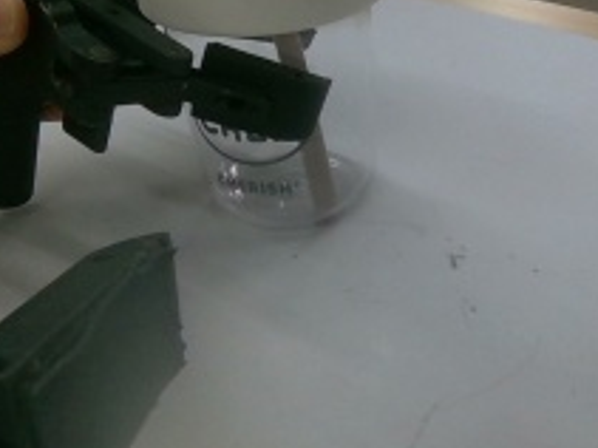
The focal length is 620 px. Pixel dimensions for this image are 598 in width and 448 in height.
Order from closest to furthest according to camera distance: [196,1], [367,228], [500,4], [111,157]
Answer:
[196,1], [367,228], [111,157], [500,4]

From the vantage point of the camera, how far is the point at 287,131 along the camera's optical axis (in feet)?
0.640

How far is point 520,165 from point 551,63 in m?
0.111

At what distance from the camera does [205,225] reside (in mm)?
256

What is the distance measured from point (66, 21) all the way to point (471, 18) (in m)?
0.297

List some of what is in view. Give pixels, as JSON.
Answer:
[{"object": "clear plastic cup", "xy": [284, 148]}]

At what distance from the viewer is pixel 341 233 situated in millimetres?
242

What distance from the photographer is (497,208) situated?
243 mm

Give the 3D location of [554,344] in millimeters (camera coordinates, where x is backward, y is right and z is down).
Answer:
(-187, 81, 39)

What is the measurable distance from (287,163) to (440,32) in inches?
8.44

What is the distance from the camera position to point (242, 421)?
18.3 cm

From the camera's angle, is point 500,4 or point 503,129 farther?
point 500,4

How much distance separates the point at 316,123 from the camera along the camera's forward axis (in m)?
0.199

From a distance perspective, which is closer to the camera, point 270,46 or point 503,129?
point 270,46

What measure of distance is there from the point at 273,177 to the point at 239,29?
0.199 ft

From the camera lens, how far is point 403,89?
33.0 centimetres

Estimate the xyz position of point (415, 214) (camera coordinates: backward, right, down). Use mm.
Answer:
(-246, 48, -4)

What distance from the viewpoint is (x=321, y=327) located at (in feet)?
0.677
